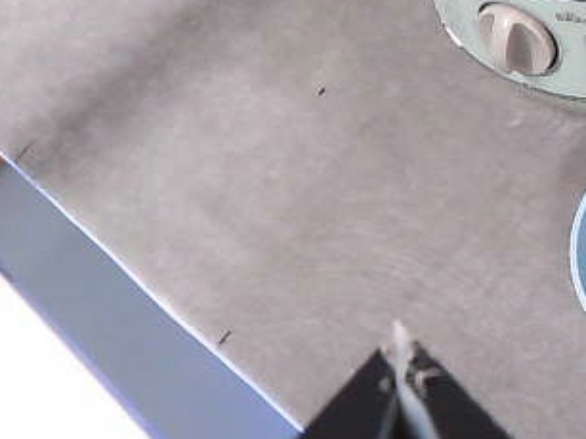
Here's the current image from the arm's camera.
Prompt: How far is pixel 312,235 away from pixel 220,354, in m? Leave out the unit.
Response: 0.079

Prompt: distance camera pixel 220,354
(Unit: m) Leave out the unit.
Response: 0.460

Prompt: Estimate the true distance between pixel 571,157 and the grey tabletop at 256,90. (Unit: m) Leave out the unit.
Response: 0.205

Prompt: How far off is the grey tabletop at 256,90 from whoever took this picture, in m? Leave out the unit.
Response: 0.538

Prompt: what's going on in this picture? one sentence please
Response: a blurry dark gripper points at a mostly bare greyish-brown surface, with part of a pale green object with a knob in the top right corner and a blue-grey strip along the lower left.

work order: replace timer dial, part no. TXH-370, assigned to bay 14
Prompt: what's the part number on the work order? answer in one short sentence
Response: the part number is TXH-370.

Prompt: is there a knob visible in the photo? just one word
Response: yes

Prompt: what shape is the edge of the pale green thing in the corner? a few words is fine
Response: curved and rounded

